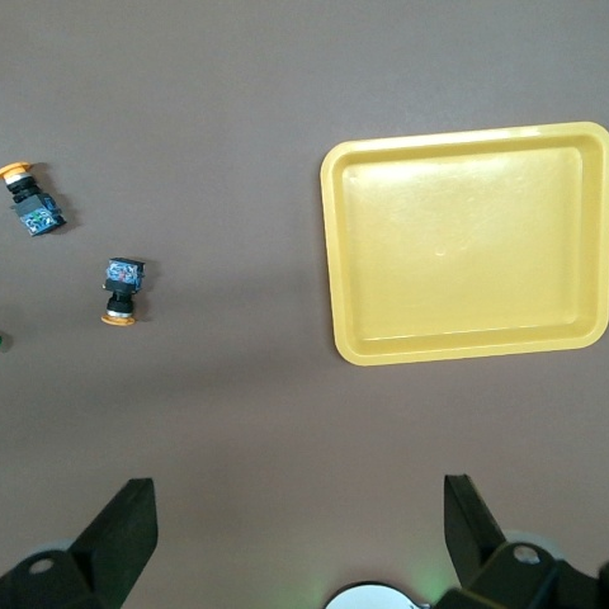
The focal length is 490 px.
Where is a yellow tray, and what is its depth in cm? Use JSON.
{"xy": [470, 240], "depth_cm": 59.4}
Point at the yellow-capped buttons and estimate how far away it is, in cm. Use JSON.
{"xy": [29, 202], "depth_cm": 55.5}
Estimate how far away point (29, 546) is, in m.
0.69
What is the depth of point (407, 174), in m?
0.58
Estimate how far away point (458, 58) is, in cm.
55.1
